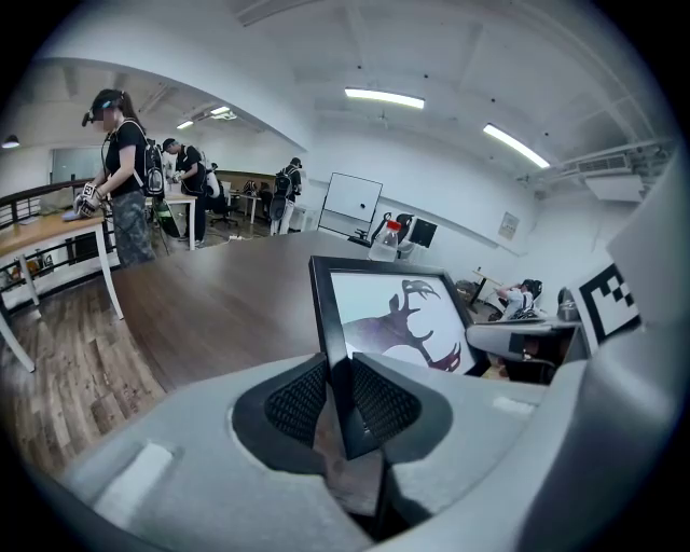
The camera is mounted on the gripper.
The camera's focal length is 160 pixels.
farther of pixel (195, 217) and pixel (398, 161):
pixel (398, 161)
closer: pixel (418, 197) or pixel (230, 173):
pixel (418, 197)
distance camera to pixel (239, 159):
3.8m
